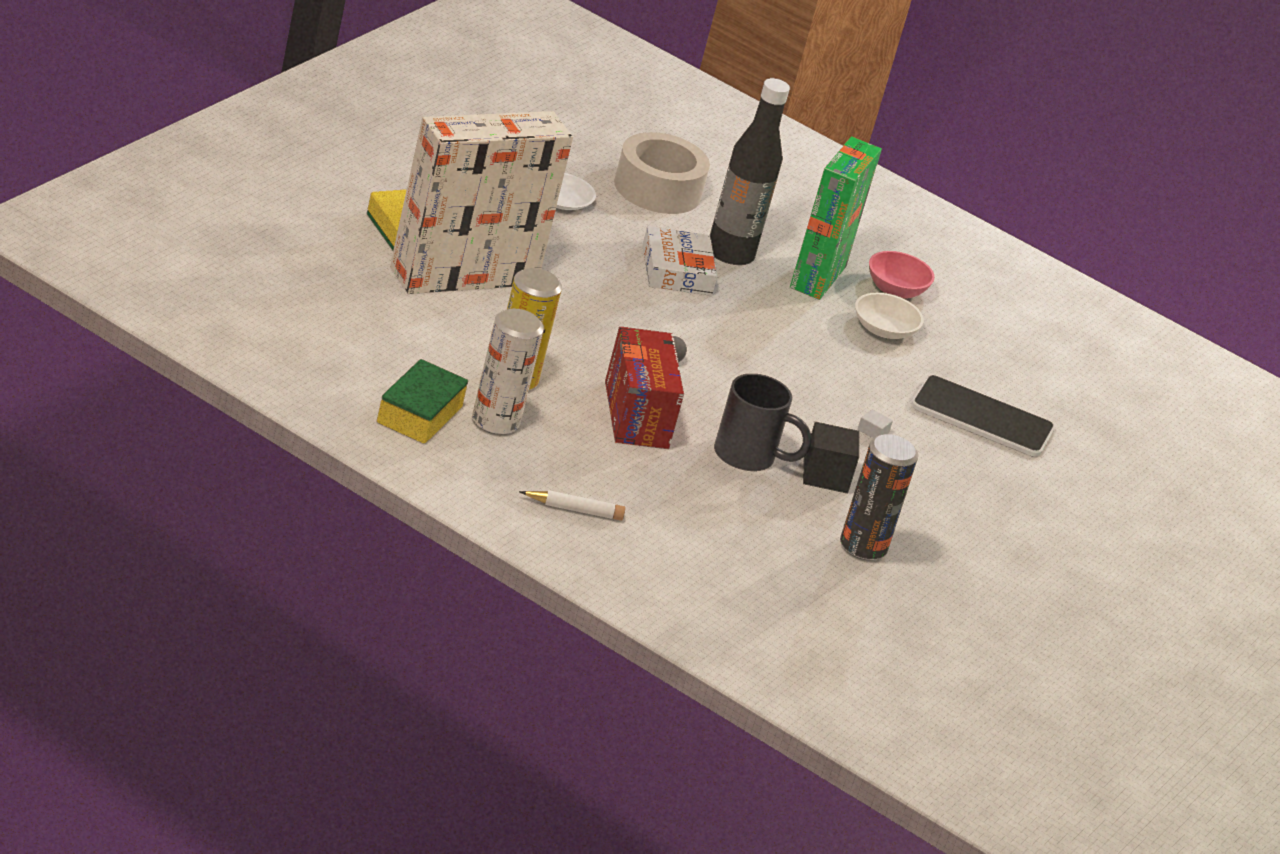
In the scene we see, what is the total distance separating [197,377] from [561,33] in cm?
99.2

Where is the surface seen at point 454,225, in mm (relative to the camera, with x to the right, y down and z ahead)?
(-208, -226, 4041)

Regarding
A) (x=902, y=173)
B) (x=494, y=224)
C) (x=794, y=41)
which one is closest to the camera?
(x=494, y=224)

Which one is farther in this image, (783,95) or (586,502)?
(783,95)

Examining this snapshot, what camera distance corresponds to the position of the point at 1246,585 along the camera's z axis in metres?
3.966

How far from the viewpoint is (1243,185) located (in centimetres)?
619.9

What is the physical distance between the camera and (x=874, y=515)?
380.8cm

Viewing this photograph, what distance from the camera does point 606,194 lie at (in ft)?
14.275

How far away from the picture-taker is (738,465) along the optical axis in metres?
3.932

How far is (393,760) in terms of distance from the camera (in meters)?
4.466

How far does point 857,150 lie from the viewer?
422.5cm

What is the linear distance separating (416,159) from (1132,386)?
0.898 meters

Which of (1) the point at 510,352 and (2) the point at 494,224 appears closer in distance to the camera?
(1) the point at 510,352

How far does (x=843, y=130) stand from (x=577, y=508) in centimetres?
186.7

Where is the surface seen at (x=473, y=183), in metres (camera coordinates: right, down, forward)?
(-0.185, -0.271, 4.016)

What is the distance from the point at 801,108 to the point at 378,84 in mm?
1071

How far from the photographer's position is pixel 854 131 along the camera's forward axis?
558.1cm
